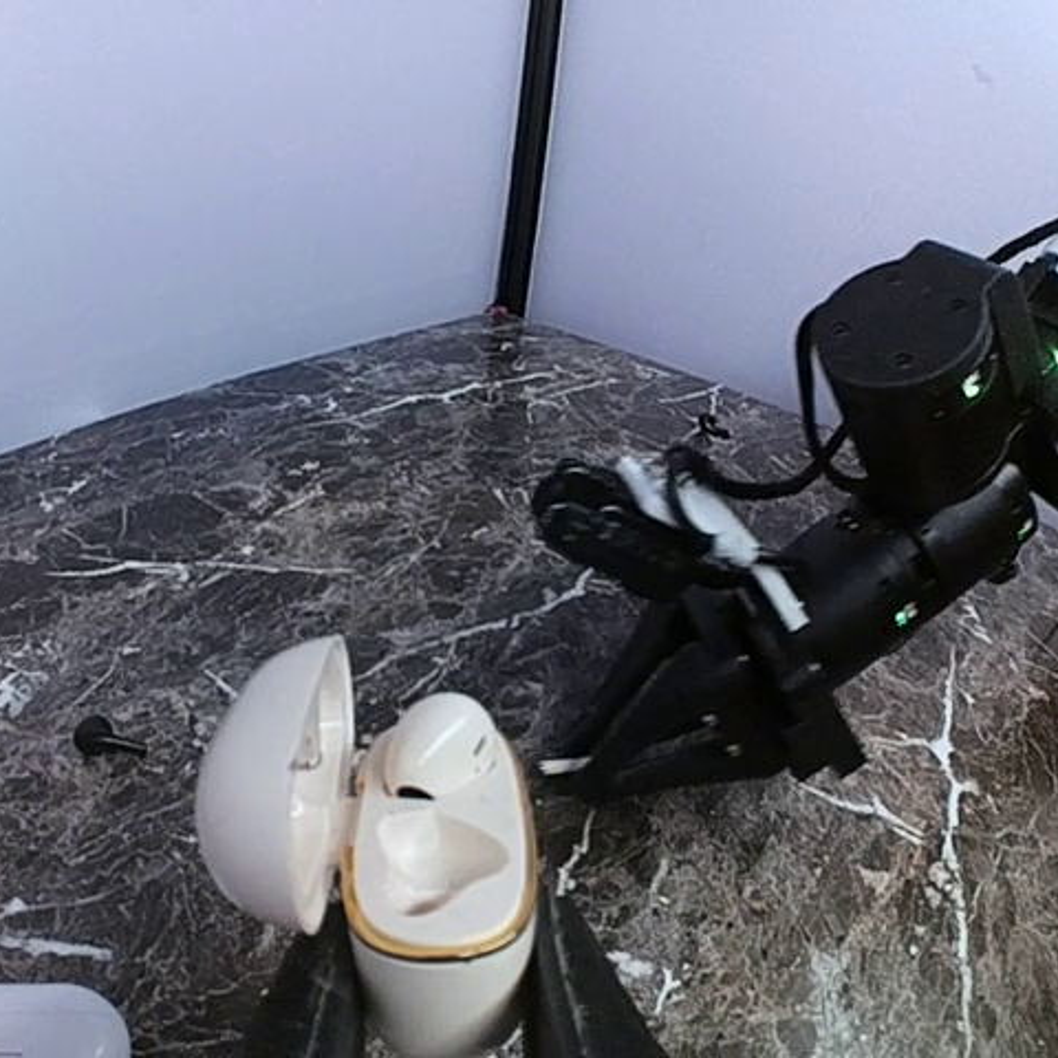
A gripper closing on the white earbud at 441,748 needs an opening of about 1.5 centimetres.
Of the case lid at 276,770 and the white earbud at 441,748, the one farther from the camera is the white earbud.
